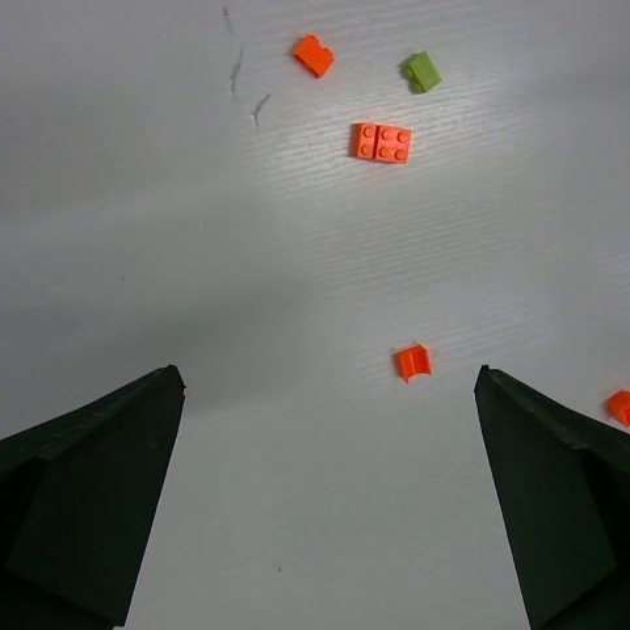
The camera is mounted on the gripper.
Shove the green lego located at (419, 71) away from the orange lego located at (311, 53): does it go left or right in this picture?
Right.

Taking error as where the robot ended minus where it should be, in image x increasing rightward: if it should be at the green lego located at (419, 71) but ended at the orange lego located at (311, 53), is the error negative or positive?
Negative.

